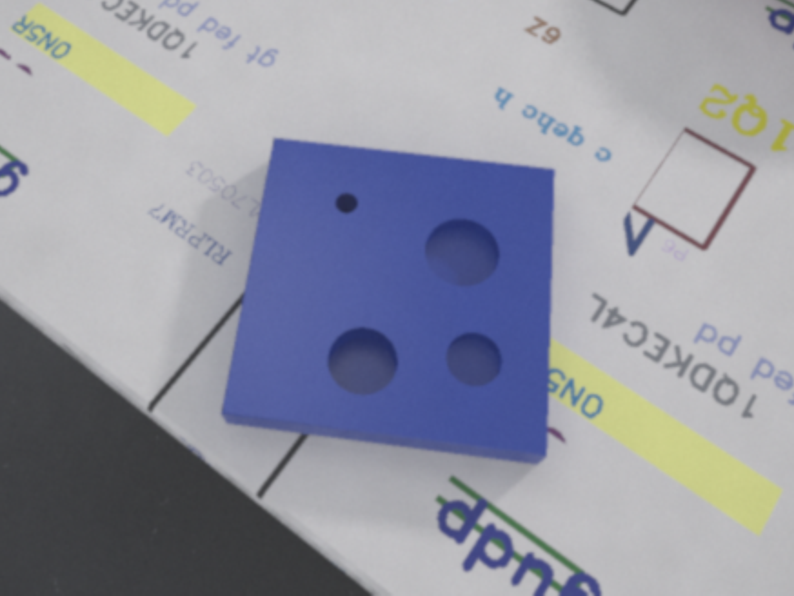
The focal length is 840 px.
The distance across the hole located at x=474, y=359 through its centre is 18 mm.
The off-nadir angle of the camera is 22 deg.
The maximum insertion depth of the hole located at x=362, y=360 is 12 mm.
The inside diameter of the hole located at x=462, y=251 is 25 mm.
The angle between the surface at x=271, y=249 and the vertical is 90 deg.
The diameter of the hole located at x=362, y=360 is 23 mm.
